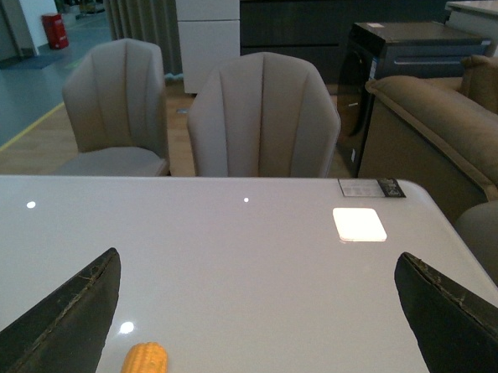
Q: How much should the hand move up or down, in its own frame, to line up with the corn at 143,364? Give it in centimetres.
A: down 28.7 cm
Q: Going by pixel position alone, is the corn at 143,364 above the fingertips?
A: no
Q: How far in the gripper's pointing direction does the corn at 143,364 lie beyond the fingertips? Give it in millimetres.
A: 145 mm
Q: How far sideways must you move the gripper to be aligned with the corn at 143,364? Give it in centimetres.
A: left 10.5 cm
